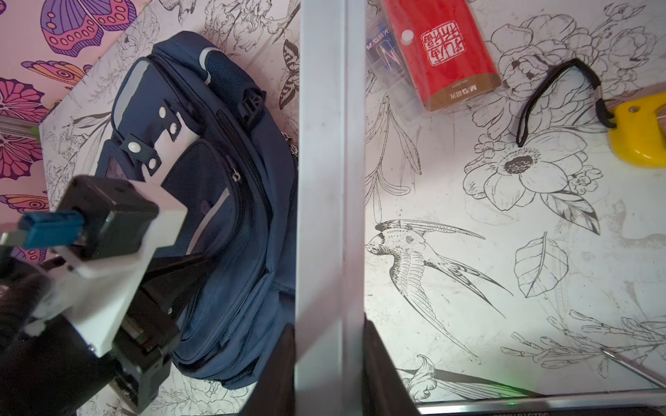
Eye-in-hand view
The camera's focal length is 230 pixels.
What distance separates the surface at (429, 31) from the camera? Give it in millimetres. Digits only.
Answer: 247
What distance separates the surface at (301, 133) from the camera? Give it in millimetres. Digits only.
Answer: 74
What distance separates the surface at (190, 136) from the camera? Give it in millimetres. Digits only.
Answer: 293
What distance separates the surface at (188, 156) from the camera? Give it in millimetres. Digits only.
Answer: 286
